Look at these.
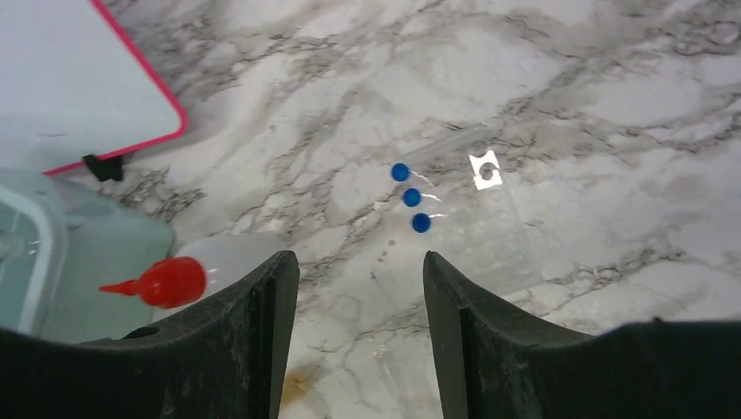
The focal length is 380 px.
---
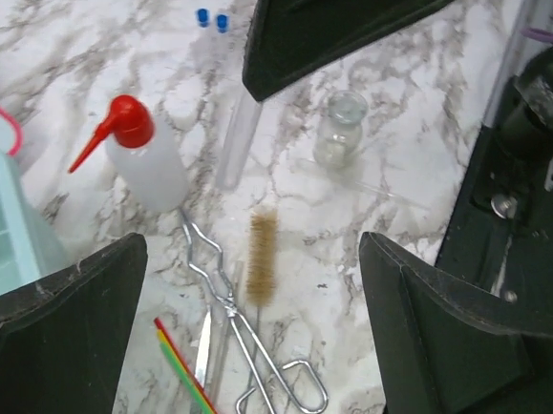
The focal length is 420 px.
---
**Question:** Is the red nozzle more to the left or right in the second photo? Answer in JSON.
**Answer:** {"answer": "left"}

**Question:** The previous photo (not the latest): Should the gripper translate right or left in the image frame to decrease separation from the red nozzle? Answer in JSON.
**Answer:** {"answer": "left"}

